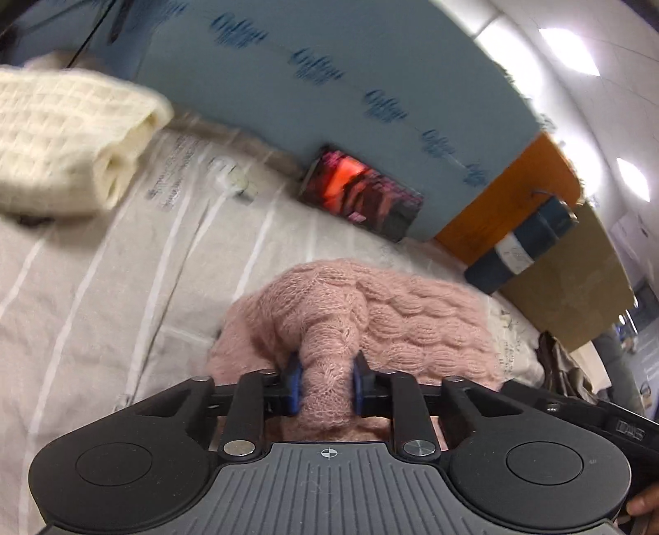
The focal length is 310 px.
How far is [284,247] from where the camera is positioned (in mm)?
265

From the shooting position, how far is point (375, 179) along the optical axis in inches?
14.05

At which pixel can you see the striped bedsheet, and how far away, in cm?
(82, 288), 13.8 cm

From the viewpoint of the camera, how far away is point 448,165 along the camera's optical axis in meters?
0.362

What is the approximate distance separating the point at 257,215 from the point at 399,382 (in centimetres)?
21.8

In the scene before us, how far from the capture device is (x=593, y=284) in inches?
20.64

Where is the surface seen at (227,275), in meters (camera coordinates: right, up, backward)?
(-0.074, 0.006, -0.213)

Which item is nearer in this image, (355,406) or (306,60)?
(355,406)

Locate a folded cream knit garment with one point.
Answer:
(61, 144)

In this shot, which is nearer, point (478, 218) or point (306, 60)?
point (306, 60)

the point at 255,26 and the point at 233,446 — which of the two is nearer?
the point at 233,446

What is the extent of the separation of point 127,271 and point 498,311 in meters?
0.527

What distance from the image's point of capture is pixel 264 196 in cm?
29.1

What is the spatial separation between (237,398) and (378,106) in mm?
317

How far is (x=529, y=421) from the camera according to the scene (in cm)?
6.2

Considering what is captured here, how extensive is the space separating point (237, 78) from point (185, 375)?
27.0 cm

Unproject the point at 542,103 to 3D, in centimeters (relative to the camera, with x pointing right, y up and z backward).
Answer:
(300.4, 256.1, -304.0)

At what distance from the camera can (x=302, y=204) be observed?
1.083 feet

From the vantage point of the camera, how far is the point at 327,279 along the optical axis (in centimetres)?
13.5

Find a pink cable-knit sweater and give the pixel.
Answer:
(395,312)
